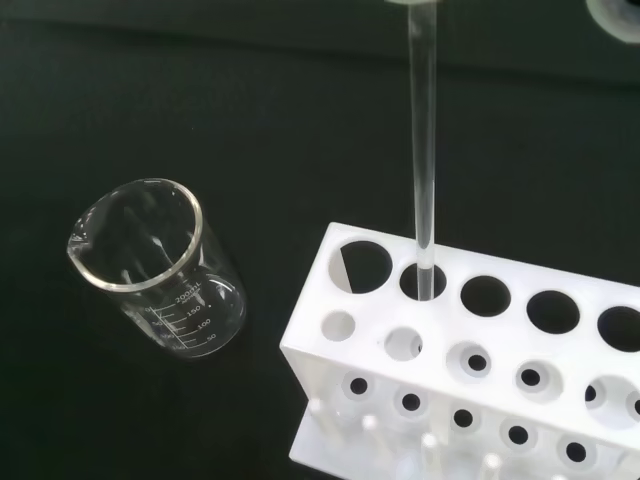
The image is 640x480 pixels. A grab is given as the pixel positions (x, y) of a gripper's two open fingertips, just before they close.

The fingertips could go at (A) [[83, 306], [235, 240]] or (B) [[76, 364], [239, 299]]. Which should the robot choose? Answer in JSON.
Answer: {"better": "A", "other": "slips"}

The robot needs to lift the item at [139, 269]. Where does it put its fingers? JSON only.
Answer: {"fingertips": [[86, 310], [223, 213]]}

